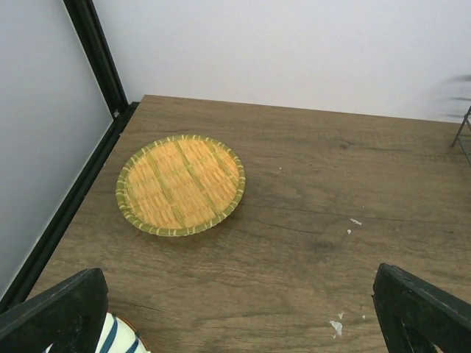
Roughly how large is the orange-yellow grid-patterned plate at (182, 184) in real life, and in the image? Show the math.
True size ≈ 17.6 cm
Opposite edges: (117, 201), (242, 169)
Size in pixels = √((242 − 117)² + (201 − 169)²) = 129 px
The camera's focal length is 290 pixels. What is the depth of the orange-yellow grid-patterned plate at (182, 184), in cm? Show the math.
Distance = focal length × true size ÷ size in pixels = 290 × 17.6 ÷ 129 = 39.6 cm
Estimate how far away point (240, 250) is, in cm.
36.2
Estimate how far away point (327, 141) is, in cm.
48.6
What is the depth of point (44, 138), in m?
0.417
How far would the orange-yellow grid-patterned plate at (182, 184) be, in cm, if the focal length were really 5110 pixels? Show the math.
Distance = focal length × true size ÷ size in pixels = 5110 × 17.6 ÷ 129 = 697.2 cm
